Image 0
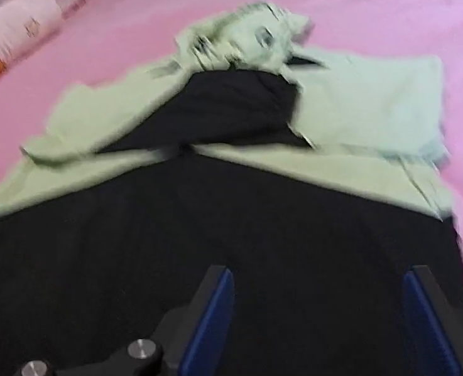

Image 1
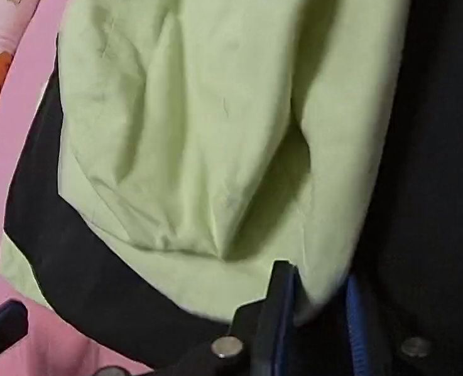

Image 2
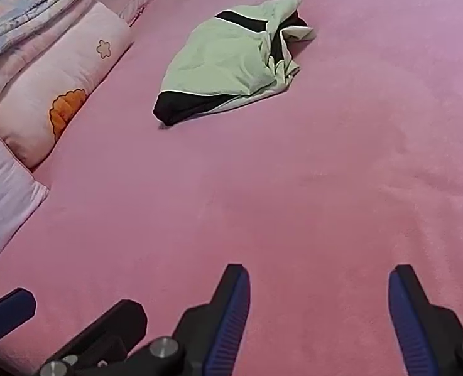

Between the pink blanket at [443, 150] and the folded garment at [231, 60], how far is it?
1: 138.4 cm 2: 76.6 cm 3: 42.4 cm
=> 3: 42.4 cm
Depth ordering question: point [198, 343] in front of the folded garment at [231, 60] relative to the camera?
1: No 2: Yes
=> 2: Yes
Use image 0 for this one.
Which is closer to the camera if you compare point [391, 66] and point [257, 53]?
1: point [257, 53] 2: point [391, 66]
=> 2: point [391, 66]
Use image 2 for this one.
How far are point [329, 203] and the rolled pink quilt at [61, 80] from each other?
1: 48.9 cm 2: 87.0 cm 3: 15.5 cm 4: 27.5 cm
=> 2: 87.0 cm
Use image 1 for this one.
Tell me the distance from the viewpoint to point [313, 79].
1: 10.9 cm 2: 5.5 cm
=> 1: 10.9 cm
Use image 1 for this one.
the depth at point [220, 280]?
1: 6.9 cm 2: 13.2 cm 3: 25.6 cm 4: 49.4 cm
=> 2: 13.2 cm
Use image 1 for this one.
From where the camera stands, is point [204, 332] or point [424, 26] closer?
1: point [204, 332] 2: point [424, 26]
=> 2: point [424, 26]
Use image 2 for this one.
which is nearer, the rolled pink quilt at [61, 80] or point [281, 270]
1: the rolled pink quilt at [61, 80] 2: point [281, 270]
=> 2: point [281, 270]
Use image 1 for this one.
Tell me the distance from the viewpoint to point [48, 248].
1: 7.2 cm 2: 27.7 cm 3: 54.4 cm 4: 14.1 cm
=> 2: 27.7 cm
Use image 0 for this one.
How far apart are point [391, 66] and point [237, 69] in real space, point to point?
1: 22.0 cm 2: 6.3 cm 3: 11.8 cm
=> 1: 22.0 cm
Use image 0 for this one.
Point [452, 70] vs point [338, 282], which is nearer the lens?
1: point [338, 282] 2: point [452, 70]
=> 1: point [338, 282]
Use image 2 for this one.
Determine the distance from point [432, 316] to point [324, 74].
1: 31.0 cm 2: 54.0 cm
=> 2: 54.0 cm
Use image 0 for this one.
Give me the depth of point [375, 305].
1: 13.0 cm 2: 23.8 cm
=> 2: 23.8 cm
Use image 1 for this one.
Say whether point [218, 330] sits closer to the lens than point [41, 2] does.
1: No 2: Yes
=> 2: Yes
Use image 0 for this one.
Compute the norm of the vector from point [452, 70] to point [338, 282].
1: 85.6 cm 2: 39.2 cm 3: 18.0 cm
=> 2: 39.2 cm
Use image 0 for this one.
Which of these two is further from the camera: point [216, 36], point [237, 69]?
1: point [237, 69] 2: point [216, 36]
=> 2: point [216, 36]
